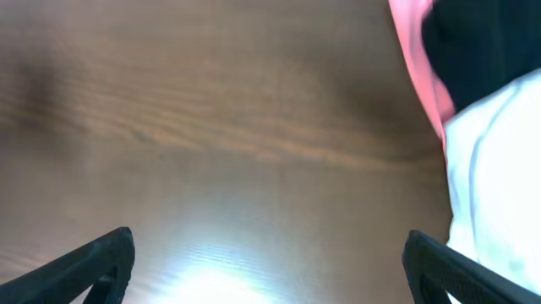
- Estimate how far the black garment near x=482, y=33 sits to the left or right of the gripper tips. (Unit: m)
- right 0.228 metres
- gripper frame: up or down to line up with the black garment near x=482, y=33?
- up
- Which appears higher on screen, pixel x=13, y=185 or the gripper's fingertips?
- pixel x=13, y=185
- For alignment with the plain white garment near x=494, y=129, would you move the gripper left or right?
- right
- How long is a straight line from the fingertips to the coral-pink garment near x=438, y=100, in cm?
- about 30.8 centimetres
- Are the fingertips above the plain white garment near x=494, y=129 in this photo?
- no
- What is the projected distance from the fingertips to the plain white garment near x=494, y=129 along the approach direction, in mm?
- about 193 millimetres
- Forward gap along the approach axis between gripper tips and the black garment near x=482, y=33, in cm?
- about 24.7 centimetres
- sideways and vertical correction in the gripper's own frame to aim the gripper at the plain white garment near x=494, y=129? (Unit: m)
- right 0.232 metres / down 0.025 metres
